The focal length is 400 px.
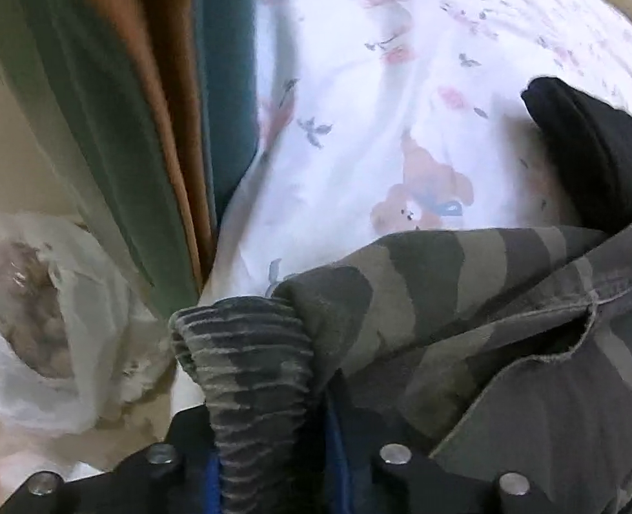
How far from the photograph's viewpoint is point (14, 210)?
43.9 centimetres

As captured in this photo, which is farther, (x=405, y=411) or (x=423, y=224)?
(x=423, y=224)

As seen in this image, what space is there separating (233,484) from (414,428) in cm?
7.4

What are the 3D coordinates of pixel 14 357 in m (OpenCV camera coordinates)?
(-0.378, 0.123, 0.385)

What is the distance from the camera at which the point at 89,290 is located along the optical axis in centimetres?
43.4

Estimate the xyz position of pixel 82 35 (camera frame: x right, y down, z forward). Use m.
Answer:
(-0.051, -0.051, 0.069)

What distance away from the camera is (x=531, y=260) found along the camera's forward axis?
5.93 inches

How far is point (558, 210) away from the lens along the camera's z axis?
19.7 cm

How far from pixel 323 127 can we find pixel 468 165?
0.077 m

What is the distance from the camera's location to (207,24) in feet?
0.295

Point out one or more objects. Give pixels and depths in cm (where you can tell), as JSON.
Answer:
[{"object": "black garment", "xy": [615, 161]}, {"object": "white plastic bag", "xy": [33, 335], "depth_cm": 41.1}, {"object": "white patterned sheet", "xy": [402, 77], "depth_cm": 20.2}, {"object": "ribbed waistband", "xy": [253, 368], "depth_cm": 9.5}]

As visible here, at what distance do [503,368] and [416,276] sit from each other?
0.059m

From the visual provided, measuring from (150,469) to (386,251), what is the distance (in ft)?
0.322

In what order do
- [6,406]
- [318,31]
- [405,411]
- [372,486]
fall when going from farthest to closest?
[6,406] → [318,31] → [405,411] → [372,486]

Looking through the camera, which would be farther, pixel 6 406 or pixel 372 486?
pixel 6 406

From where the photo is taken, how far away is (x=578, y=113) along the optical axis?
0.576 ft

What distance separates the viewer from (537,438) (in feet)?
0.443

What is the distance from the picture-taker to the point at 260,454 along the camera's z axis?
8.9 cm
